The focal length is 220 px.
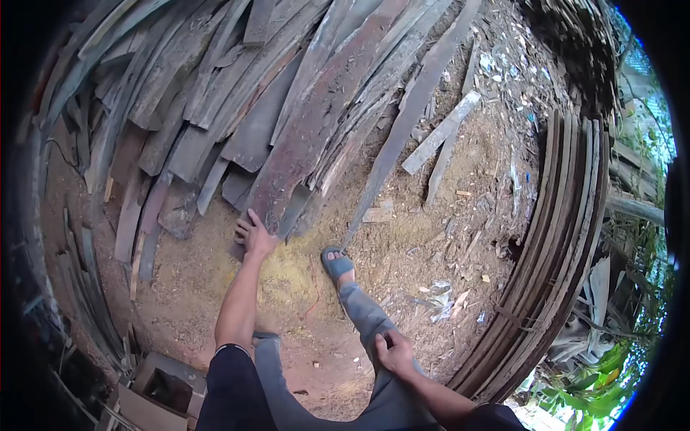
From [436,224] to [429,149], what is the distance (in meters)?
0.360

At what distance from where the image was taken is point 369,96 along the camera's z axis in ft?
2.198

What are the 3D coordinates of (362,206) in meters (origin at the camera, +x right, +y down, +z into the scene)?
(0.059, -0.026, 0.816)

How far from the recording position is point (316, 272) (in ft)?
3.039

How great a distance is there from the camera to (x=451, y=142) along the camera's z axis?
2.943 ft

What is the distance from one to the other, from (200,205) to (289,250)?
1.314 ft

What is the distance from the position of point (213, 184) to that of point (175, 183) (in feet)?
0.537

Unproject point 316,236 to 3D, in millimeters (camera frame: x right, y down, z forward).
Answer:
(-123, 92, 909)

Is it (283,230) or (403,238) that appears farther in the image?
(403,238)

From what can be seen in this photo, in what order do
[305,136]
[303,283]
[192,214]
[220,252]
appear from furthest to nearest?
[303,283], [220,252], [192,214], [305,136]

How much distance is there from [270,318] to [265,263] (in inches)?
11.83

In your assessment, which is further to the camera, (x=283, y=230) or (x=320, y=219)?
(x=320, y=219)

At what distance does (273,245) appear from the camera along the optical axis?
0.605 meters

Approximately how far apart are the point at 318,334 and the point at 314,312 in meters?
0.144

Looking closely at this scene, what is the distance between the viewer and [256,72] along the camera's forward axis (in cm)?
51.7

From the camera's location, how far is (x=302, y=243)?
2.915 ft

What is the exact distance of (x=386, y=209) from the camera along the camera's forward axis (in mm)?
929

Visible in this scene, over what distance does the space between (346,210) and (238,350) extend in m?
0.700

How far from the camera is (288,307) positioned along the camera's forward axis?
36.08 inches

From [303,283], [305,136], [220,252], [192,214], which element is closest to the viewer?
[305,136]

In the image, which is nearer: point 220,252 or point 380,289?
point 220,252

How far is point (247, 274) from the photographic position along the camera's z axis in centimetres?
44.6

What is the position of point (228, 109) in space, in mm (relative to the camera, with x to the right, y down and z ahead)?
(-336, -298, 517)
